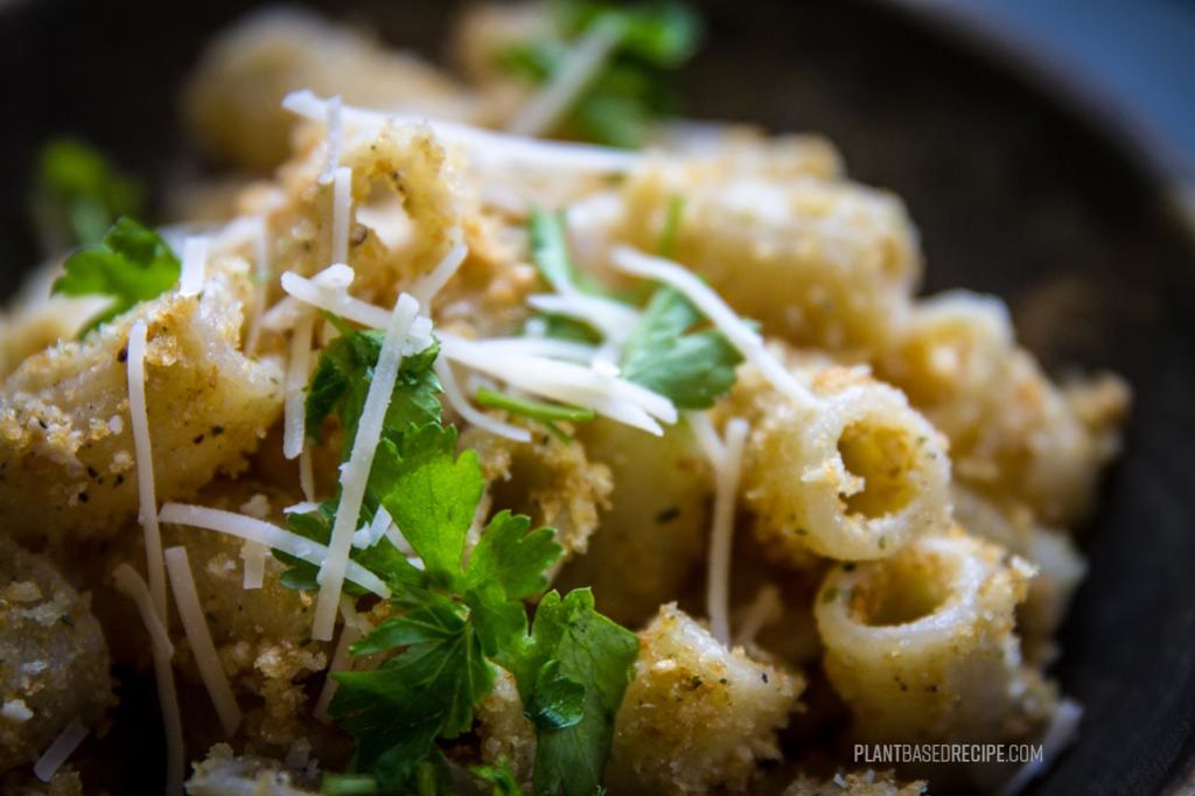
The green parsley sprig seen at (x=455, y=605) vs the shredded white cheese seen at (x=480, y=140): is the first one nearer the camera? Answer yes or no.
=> yes
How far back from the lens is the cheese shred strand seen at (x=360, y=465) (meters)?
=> Roughly 0.161 meters from the viewpoint.
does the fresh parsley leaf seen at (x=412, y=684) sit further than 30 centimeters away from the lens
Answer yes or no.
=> no
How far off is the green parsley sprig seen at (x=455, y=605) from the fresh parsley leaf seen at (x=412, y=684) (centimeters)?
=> Roughly 0.8 centimeters in a straight line.
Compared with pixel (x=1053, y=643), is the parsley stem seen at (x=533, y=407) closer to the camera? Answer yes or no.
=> yes
